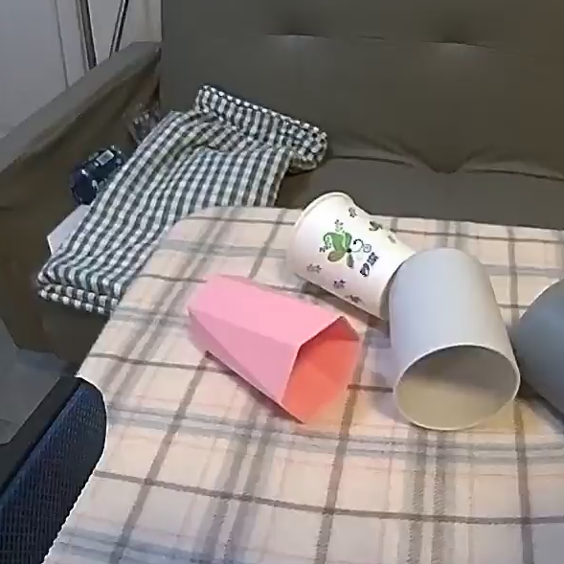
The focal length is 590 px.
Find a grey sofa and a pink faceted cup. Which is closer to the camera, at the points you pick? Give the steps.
Grey sofa: pixel (462, 60), depth: about 100.6 cm
Pink faceted cup: pixel (271, 348), depth: about 31.4 cm
Comparison: 31.4 < 100.6
Closer: pink faceted cup
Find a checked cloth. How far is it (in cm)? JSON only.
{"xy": [185, 175], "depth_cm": 90.5}
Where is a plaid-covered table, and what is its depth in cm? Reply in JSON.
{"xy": [367, 520], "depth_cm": 27.5}
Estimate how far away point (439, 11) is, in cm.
98.8
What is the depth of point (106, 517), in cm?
26.5
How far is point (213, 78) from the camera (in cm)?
110.7
